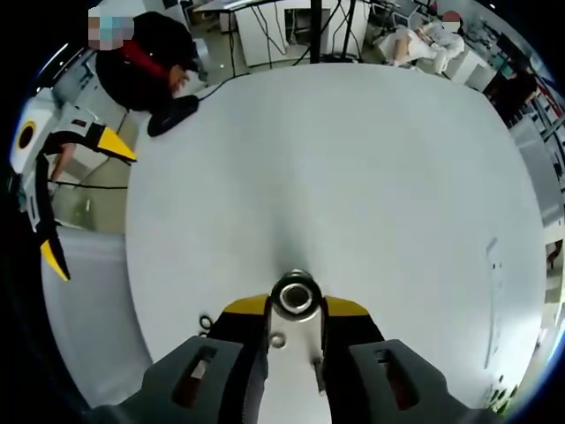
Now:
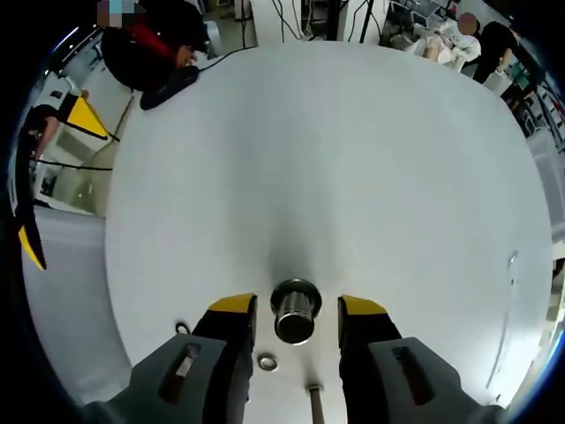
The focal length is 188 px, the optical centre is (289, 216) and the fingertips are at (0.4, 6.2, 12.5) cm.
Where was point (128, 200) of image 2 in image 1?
[145, 218]
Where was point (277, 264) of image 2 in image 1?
[278, 265]
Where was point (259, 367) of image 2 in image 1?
[271, 346]
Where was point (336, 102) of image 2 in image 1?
[321, 124]
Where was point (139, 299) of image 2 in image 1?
[163, 302]
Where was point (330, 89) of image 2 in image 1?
[315, 113]
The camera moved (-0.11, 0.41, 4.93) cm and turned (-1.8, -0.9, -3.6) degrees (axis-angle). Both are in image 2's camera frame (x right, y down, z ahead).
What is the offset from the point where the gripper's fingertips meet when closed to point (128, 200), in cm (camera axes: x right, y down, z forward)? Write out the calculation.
Same point in image 1: (145, 218)
Lens distortion: too large to triangulate
Depth by eye ~ 17.2 cm
Right of the camera ~ -20.3 cm
Down from the camera ~ -2.0 cm
Offset = (right, down, depth) - fingertips = (-20.3, -2.0, 17.2) - (0.4, 6.2, 12.5) = (-20.7, -8.2, 4.7) cm
Would closing now pinch that exact spot? no
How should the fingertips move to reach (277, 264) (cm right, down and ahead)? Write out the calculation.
Same point in image 1: (278, 265)
Lens distortion: small
Corrected for the turn = (278, 265) rotated by (1.8, 0.9, 3.6) degrees = (278, 258)
Shift in y = 258 - 264 = -6 px, too small to triangulate
Depth by eye ~ 14.9 cm
Right of the camera = (x - centre x) * depth / focal length = (277 - 289) * 14.9 / 188 = -1.0 cm
Down from the camera = (y - centre y) * depth / focal length = (264 - 216) * 14.9 / 188 = 3.8 cm
Offset = (right, down, depth) - fingertips = (-1.0, 3.8, 14.9) - (0.4, 6.2, 12.5) = (-1.4, -2.4, 2.4) cm
Would closing now pinch that exact spot? no
